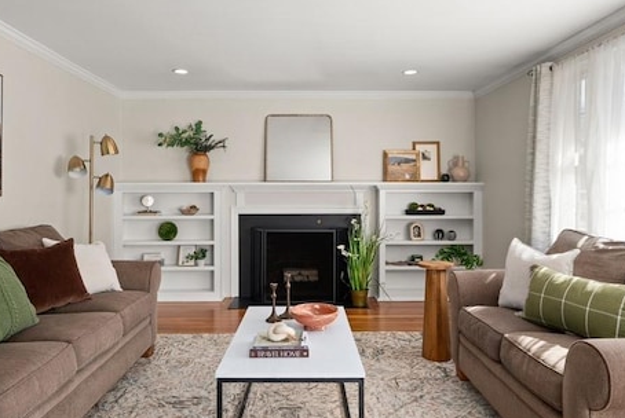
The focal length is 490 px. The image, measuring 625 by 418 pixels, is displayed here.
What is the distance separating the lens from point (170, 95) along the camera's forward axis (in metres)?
5.61

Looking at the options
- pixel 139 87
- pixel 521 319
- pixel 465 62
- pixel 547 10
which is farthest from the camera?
pixel 139 87

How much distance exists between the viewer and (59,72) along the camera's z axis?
167 inches

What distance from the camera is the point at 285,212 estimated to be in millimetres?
5558

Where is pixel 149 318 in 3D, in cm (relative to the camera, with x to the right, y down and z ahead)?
(-118, 79, 344)

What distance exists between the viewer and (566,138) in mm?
3979

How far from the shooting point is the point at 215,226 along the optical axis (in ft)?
18.1

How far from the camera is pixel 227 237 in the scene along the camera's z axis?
5.56 m

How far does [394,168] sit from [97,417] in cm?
415

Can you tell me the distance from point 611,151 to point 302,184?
299 centimetres

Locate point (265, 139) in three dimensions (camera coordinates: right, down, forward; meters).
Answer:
(-0.56, -0.81, 5.68)

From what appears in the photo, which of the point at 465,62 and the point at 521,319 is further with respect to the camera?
the point at 465,62

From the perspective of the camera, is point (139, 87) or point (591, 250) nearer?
point (591, 250)

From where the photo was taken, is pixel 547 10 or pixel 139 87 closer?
pixel 547 10

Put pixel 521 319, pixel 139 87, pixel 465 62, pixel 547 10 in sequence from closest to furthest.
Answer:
pixel 521 319 → pixel 547 10 → pixel 465 62 → pixel 139 87

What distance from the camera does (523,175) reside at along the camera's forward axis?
4.75 metres

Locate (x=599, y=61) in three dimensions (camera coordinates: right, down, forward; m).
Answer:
(2.05, -1.06, 3.58)

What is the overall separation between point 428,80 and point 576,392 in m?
4.06

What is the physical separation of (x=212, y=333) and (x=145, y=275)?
3.24 feet

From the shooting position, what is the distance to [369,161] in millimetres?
5793

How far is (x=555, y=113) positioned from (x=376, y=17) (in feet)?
5.99

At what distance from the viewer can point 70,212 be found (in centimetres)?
444

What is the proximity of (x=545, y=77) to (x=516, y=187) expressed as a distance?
3.71ft
